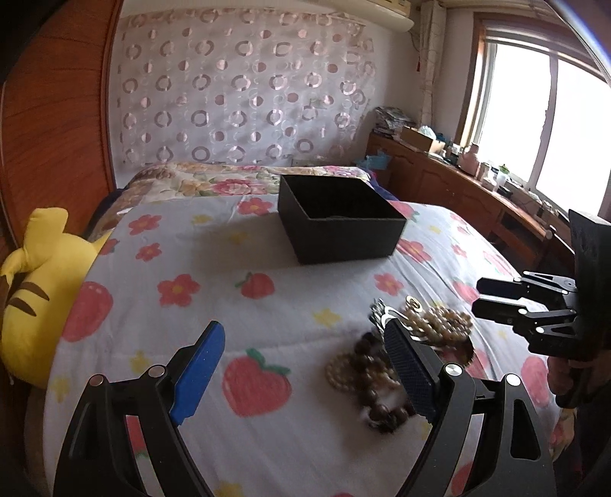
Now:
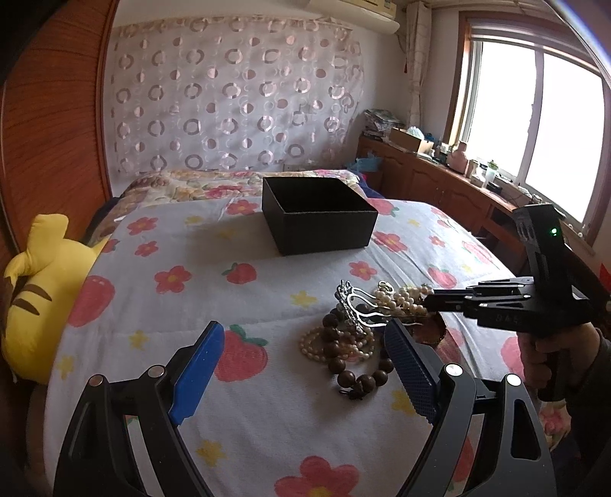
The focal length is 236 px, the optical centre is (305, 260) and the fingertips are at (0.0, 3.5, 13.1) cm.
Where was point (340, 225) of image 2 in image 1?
[366, 233]
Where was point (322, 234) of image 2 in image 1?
[346, 242]
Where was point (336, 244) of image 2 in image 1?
[360, 253]
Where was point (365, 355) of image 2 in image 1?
[395, 383]
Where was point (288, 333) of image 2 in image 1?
[312, 360]
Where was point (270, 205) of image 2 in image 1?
[287, 206]
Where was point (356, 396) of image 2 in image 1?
[386, 430]
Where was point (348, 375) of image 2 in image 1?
[381, 409]
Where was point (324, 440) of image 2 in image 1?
[352, 476]
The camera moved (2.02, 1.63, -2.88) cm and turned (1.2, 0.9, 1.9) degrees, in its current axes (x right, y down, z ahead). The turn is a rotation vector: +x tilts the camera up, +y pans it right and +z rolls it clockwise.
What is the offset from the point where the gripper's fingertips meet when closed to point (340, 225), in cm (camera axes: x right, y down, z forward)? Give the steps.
Same point in image 1: (366, 233)
Lens distortion: too large to triangulate
Depth ≈ 28.1 cm
Right of the camera = (x − centre x) × depth / focal length = (340 − 305) × 28.1 / 236 = 4.2 cm
Down from the camera = (y − centre y) × depth / focal length = (225 − 260) × 28.1 / 236 = -4.2 cm
Offset = (right, down, depth) − fingertips = (4.2, -4.2, 28.1) − (0.0, 3.5, 13.1) = (4.2, -7.7, 15.0) cm
Between the fingers? no
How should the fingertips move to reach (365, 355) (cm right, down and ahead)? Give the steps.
Same point in image 1: (395, 383)
Lens distortion: too large to triangulate
Depth ≈ 17.9 cm
Right of the camera ≈ 4.9 cm
Down from the camera ≈ 7.8 cm
Offset = (right, down, depth) − fingertips = (4.9, 7.8, 17.9) − (0.0, 3.5, 13.1) = (4.9, 4.3, 4.8) cm
Between the fingers? no
